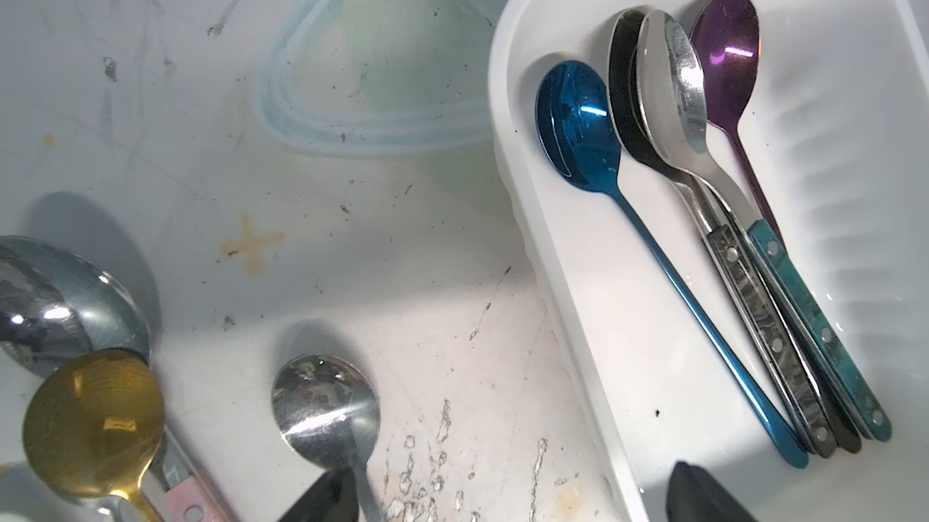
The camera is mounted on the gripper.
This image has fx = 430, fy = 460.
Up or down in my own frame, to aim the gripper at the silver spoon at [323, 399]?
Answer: down
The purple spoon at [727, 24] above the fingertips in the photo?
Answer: yes
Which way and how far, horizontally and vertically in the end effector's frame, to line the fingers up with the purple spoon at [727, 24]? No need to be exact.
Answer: right 9 centimetres, up 8 centimetres
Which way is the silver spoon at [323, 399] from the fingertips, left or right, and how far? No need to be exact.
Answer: left 7 centimetres
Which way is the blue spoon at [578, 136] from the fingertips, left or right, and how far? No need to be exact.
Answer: right 3 centimetres
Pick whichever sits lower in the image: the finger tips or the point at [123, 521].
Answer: the point at [123, 521]
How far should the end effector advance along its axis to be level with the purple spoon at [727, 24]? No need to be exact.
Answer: 14 centimetres
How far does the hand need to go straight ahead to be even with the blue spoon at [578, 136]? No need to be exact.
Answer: 11 centimetres
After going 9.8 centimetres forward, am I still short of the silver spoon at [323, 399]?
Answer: no
